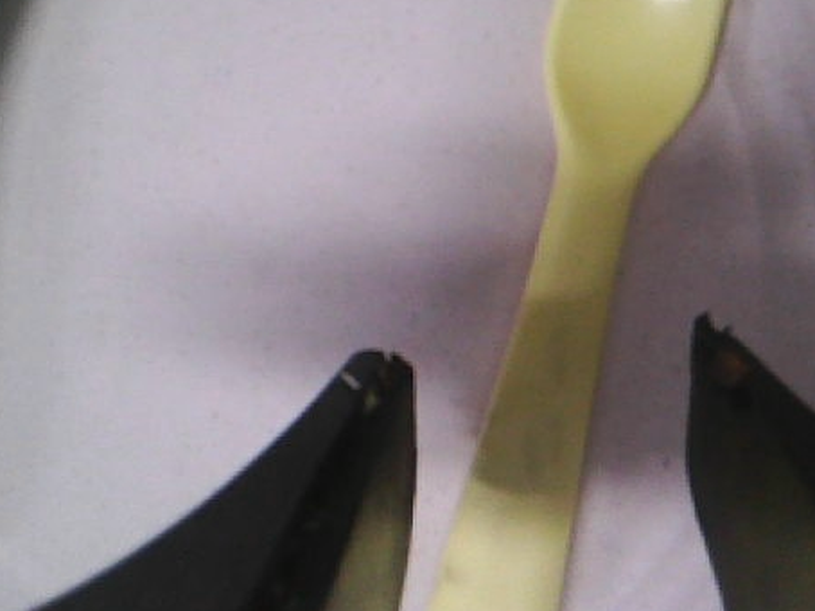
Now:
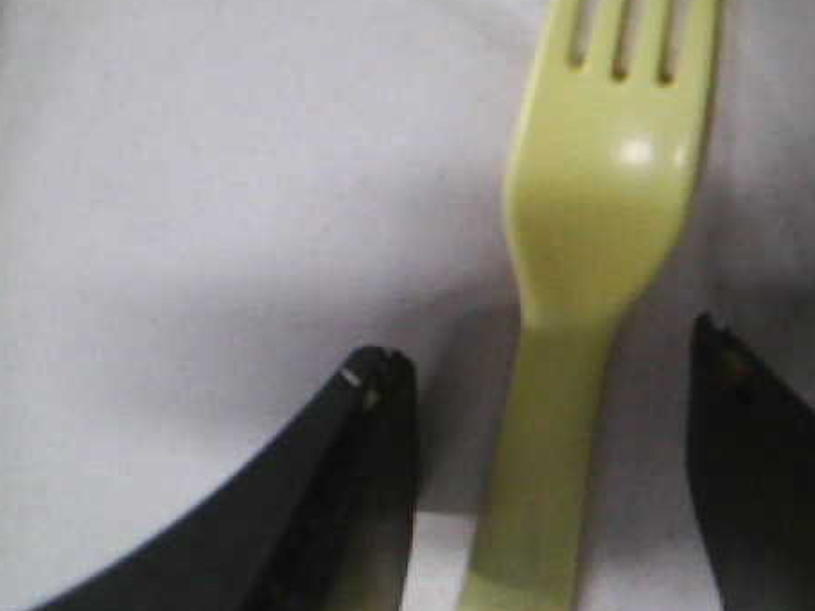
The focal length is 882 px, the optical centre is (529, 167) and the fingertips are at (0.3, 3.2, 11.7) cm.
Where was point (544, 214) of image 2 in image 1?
[581, 68]
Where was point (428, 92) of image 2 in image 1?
out of view
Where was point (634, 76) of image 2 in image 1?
out of view
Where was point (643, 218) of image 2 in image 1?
[671, 73]
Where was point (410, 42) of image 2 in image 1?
out of view
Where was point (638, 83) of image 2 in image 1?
out of view
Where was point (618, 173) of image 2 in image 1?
[647, 33]
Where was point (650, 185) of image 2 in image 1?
[679, 43]
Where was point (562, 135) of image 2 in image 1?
out of view
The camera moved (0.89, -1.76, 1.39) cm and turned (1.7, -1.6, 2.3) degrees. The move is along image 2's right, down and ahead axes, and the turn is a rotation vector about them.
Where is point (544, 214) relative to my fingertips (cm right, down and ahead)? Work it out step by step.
In image 1: (581, 68)
Lens distortion: small
Without the rotation = (581, 68) rotated by (-1.7, 1.6, -2.3) degrees = (602, 92)
Shift in y = 92 - 214 = -122 px
Pixels from centre = 92 - 167 = -75 px
Depth = (focal length * move down - pixels from centre * move ahead) / shift = (882 * (-1.76) - (-75) * 1.39) / (-122) = (-1552.32 - (-104.25)) / (-122) = -1448.07 / (-122) = 11.9 cm
Right of the camera = (x - centre x) * depth / focal length = (544 - 529) * 11.9 / 882 = 0.2 cm
Down from the camera = (y - centre y) * depth / focal length = (214 - 167) * 11.9 / 882 = 0.6 cm
Offset = (right, down, depth) - fingertips = (0.2, 0.6, 11.9) - (0.3, 3.2, 11.7) = (-0.1, -2.6, 0.2) cm
Between the fingers? no
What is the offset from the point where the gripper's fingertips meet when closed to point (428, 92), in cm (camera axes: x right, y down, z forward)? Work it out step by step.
In image 1: out of view, so can't triangulate
Depth ~ 12.4 cm
Right of the camera = (x - centre x) * depth / focal length = (428 - 529) * 12.4 / 882 = -1.4 cm
Down from the camera = (y - centre y) * depth / focal length = (92 - 167) * 12.4 / 882 = -1.1 cm
Offset = (right, down, depth) - fingertips = (-1.4, -1.1, 12.4) - (0.3, 3.2, 11.7) = (-1.7, -4.3, 0.7) cm
Between the fingers? no
